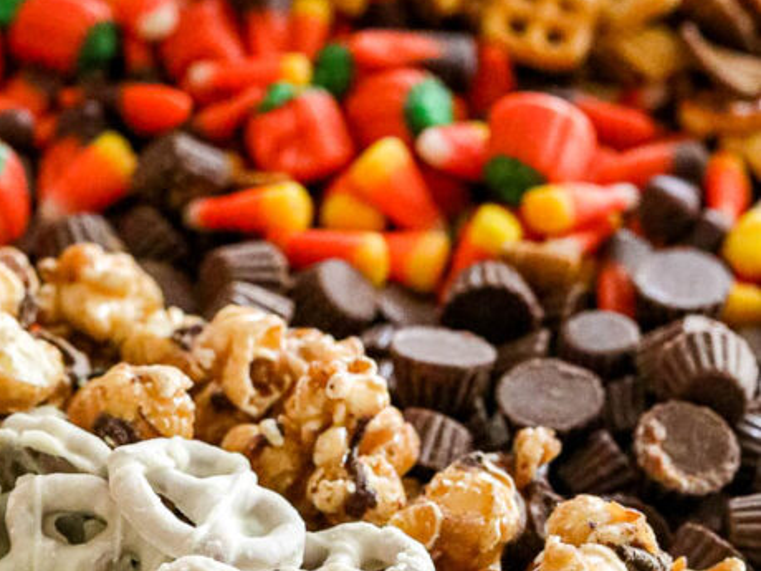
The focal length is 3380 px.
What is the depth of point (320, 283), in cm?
72.1
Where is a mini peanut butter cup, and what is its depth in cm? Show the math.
Location: (440, 369)
Edge pixels: (392, 359), (488, 378)
Apparent size = √((488 − 392)² + (378 − 359)²) = 98 px
Actual size ≈ 2.0 cm
Depth = focal length × actual size ÷ apparent size = 3380 × 2.0 ÷ 98 = 69.0 cm
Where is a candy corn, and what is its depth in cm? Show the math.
Location: (255, 211)
Edge pixels: (186, 217), (313, 206)
Apparent size = √((313 − 186)² + (217 − 206)²) = 127 px
Actual size ≈ 2.8 cm
Depth = focal length × actual size ÷ apparent size = 3380 × 2.8 ÷ 127 = 74.5 cm
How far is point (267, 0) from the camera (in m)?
0.796
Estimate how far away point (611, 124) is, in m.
0.777
